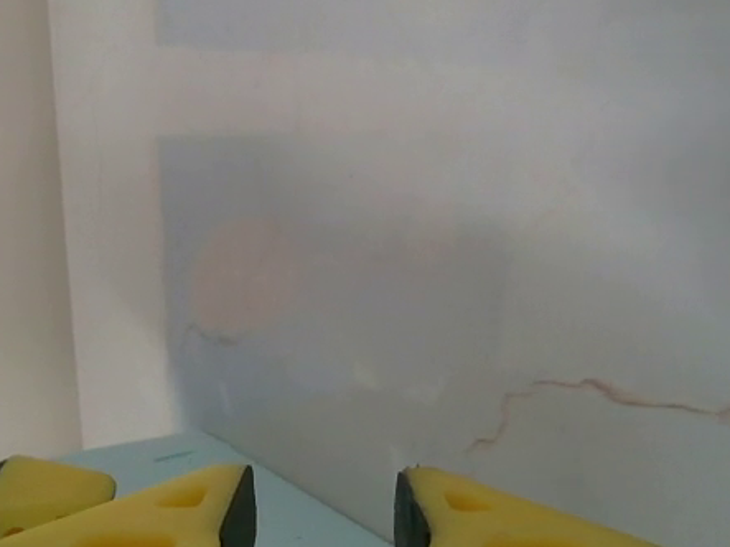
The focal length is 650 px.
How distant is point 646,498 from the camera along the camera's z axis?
125mm

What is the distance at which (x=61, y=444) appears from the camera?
30.65 inches

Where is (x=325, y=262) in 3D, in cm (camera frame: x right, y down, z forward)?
(-1.3, -0.4, 21.5)

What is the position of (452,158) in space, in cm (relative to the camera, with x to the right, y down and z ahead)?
(2.1, -2.8, 15.8)

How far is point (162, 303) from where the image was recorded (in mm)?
386

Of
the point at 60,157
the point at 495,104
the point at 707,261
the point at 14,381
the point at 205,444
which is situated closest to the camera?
the point at 707,261

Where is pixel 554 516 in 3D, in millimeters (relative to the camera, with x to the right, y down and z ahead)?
(21, 28, 75)

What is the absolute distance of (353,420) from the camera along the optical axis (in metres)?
0.211

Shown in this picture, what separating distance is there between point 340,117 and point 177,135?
16.0cm

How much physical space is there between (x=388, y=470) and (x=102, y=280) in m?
0.410

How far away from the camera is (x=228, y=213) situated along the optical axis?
28.2 centimetres

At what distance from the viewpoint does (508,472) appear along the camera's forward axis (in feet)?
0.507

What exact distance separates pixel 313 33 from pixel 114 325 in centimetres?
38.1

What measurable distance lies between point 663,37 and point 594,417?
72mm

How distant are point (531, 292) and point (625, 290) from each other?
23 mm

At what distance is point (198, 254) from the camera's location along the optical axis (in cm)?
32.0

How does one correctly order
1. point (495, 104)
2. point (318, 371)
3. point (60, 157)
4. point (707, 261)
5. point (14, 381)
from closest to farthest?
point (707, 261), point (495, 104), point (318, 371), point (60, 157), point (14, 381)

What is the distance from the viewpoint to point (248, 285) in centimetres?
27.1

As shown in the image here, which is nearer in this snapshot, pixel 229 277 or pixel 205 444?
pixel 229 277

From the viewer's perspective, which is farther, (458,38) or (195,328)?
(195,328)

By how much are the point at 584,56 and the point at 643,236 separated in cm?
3.6

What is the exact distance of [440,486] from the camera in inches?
3.26
